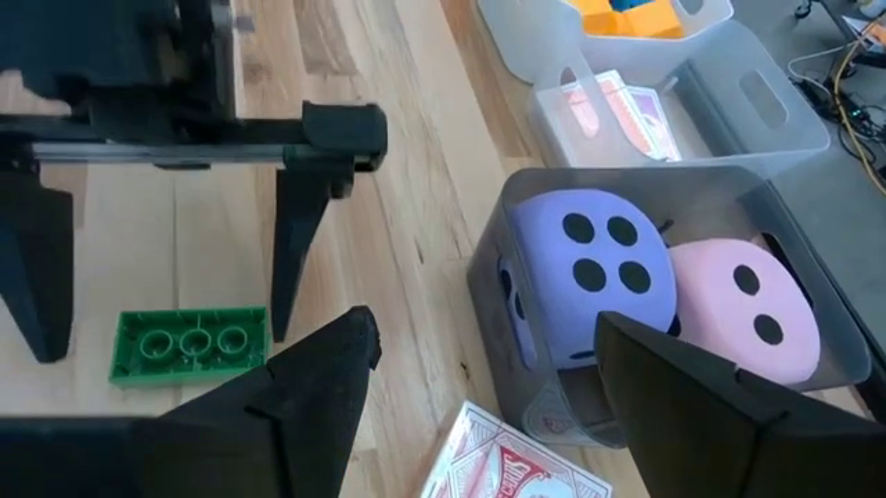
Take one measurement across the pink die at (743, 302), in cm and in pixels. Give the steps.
True size ≈ 8.2 cm
Edge pixels: (675, 271), (820, 338)
Size in pixels = sqrt((820 - 675)^2 + (338 - 271)^2) = 160 px
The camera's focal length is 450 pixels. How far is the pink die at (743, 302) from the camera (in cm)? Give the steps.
Depth = focal length * true size / size in pixels = 450 * 8.2 / 160 = 23.1 cm
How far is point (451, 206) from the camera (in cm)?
31.3
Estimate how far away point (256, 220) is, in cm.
26.8
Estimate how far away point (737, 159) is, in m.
0.289
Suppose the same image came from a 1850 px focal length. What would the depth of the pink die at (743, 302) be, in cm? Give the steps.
Depth = focal length * true size / size in pixels = 1850 * 8.2 / 160 = 94.8 cm
